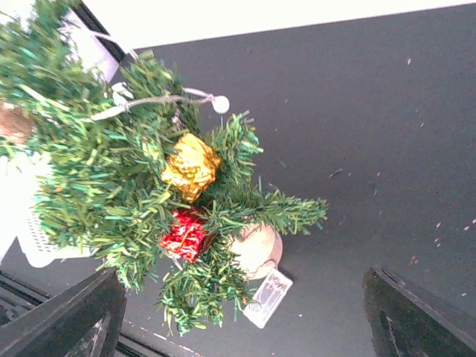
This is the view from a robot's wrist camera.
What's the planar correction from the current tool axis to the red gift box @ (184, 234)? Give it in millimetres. 45 millimetres to the left and 68 millimetres down
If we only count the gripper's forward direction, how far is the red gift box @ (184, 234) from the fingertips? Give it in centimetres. 11.6 centimetres
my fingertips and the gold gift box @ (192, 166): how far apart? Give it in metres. 0.114 metres
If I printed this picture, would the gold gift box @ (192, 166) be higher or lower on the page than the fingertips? higher
